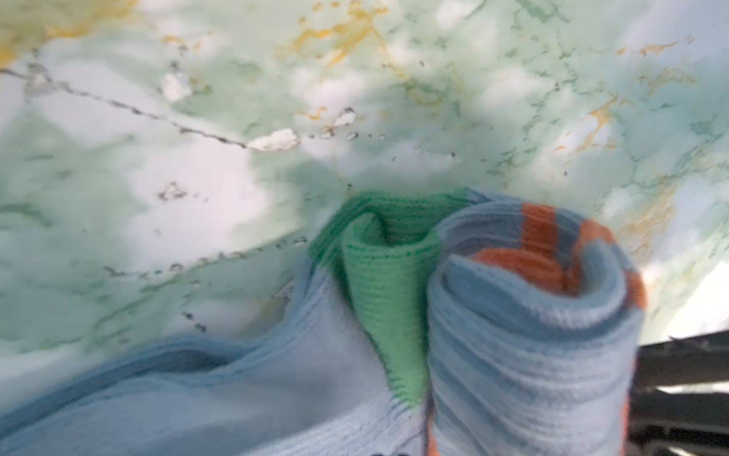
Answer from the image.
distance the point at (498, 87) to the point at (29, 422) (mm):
132
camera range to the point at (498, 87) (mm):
121
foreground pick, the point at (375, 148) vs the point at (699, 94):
point at (375, 148)
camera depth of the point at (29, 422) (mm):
95
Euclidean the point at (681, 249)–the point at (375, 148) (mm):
141
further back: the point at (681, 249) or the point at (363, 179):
point at (681, 249)
